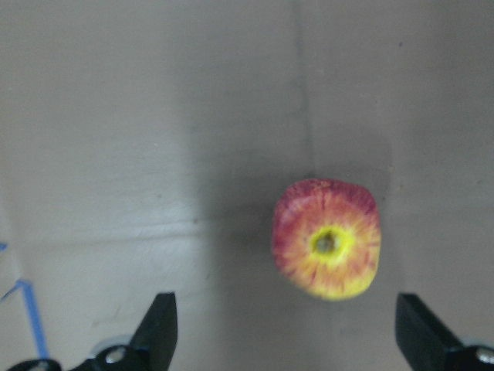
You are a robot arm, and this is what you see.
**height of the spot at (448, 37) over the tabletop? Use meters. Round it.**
Its height is 0.00m.

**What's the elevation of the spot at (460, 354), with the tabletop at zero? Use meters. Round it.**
Its height is 0.12m.

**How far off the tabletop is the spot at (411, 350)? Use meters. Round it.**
It's 0.10m up.

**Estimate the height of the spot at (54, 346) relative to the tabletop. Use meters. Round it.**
It's 0.00m up.

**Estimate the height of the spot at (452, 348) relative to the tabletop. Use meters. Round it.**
It's 0.12m up.

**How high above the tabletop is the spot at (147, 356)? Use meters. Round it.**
It's 0.13m up.

